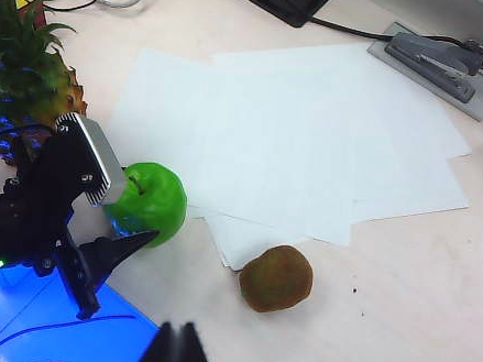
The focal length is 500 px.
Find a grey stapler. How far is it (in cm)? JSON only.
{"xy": [445, 64], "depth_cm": 69.3}
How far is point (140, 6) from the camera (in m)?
0.715
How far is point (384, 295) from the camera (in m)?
0.520
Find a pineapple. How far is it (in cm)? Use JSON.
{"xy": [26, 86], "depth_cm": 43.4}
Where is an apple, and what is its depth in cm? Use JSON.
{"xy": [152, 203], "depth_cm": 45.8}
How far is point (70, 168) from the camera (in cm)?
36.7
